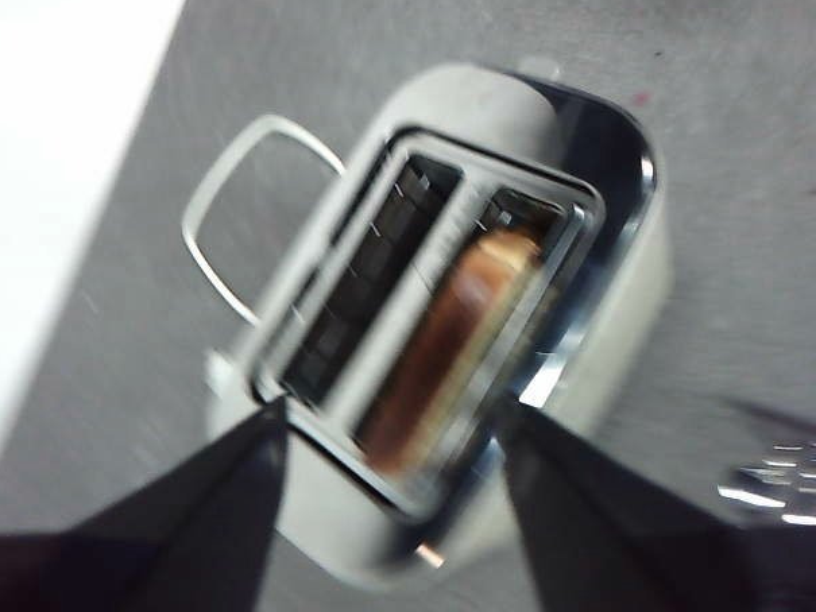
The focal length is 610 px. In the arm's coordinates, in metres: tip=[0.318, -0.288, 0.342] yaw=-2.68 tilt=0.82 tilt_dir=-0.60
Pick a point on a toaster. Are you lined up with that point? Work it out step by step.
Toaster: pixel (492, 303)
Spot straight below the gripper: (631, 481)
Gap right in the image ~ -0.018 m
Gap up in the image ~ 0.066 m
Image right, in the arm's axes = (cos(yaw), sin(yaw)) = (cos(-2.68), sin(-2.68)) = (-0.895, -0.445)
Image up, in the arm's axes = (-sin(yaw), cos(yaw)) = (0.445, -0.895)
Move = gap right * image right + gap up * image up = -0.018 * (-0.895, -0.445) + 0.066 * (0.445, -0.895) = (0.045, -0.051) m
New position = tip + move = (0.318, -0.288) + (0.045, -0.051) = (0.363, -0.339) m
Length of the move = sqrt(0.045**2 + (-0.051)**2) = 0.068 m
Lined up (within 0.02 m)? 0.068 >= 0.02, so no
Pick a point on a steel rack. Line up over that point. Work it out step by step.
Steel rack: pixel (769, 483)
Spot straight below the gripper: (631, 481)
Gap right in the image ~ 0.077 m
Gap up in the image ~ -0.003 m
Image right, in the arm's axes = (cos(yaw), sin(yaw)) = (cos(-2.68), sin(-2.68)) = (-0.895, -0.445)
Image up, in the arm's axes = (-sin(yaw), cos(yaw)) = (0.445, -0.895)
Move = gap right * image right + gap up * image up = 0.077 * (-0.895, -0.445) + (-0.003) * (0.445, -0.895) = (-0.070, -0.032) m
New position = tip + move = (0.318, -0.288) + (-0.070, -0.032) = (0.248, -0.320) m
Length of the move = sqrt((-0.070)**2 + (-0.032)**2) = 0.077 m
Lined up to begin with (within 0.02 m)? 0.077 >= 0.02, so no
